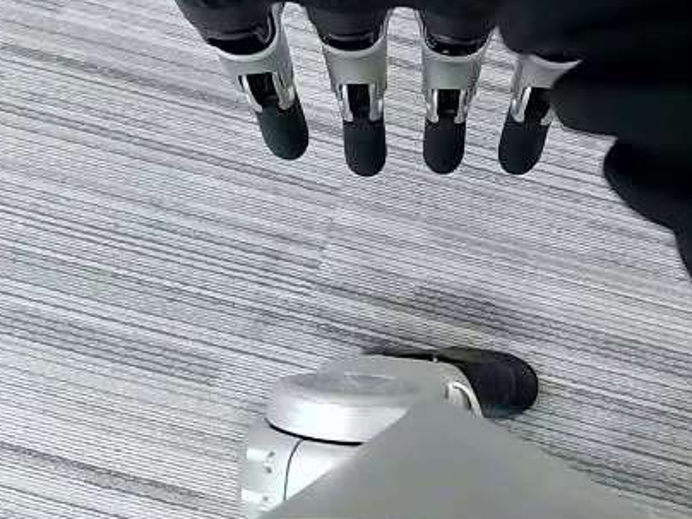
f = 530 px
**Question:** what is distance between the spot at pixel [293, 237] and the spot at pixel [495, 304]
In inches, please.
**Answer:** 9 in

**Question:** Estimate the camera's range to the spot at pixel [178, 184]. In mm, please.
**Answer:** 574 mm

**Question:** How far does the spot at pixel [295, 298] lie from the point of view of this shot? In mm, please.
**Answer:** 544 mm

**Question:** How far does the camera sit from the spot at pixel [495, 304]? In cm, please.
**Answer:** 53 cm

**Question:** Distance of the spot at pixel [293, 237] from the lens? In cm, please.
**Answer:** 56 cm

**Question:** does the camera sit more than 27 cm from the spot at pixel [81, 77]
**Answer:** yes

